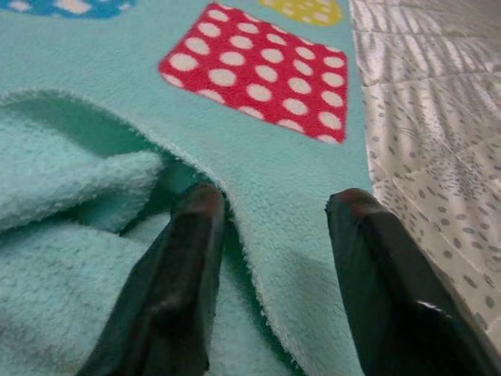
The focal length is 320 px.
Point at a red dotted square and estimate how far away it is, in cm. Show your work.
Position in the image: (258, 79)
Endpoints: (183, 38), (346, 103)
Apparent size = √((346 - 183)² + (103 - 38)²) = 175 px
True size ≈ 13.5 cm
Distance = focal length · true size / apparent size = 320 · 13.5 / 175 = 24.7 cm
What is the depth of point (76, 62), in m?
0.177
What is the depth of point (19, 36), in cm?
17.5
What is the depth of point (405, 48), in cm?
39.4
